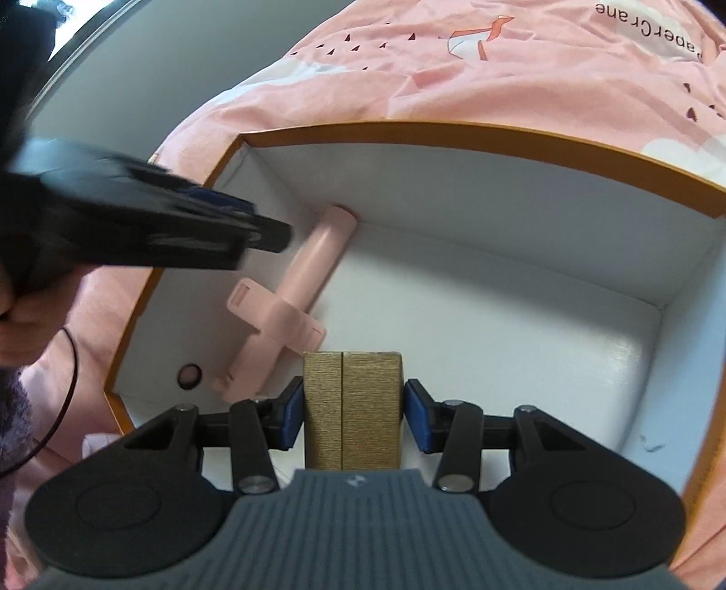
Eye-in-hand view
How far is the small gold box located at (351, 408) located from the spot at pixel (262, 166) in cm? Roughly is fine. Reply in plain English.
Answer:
Approximately 21 centimetres.
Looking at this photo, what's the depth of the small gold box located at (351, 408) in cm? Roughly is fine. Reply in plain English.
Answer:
Estimated at 13 centimetres.
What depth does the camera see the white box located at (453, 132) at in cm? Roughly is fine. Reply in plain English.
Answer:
About 13 centimetres from the camera.
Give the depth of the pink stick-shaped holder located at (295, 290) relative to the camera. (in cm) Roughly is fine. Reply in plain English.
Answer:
Around 27 centimetres.
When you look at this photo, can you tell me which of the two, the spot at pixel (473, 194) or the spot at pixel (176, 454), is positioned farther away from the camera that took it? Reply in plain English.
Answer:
My answer is the spot at pixel (473, 194).
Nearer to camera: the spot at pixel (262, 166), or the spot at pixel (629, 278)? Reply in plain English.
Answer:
The closer one is the spot at pixel (629, 278).
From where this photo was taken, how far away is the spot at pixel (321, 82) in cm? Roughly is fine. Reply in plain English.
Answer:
I'd say 29 centimetres.
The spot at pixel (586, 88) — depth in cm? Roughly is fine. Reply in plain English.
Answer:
About 18 centimetres from the camera.
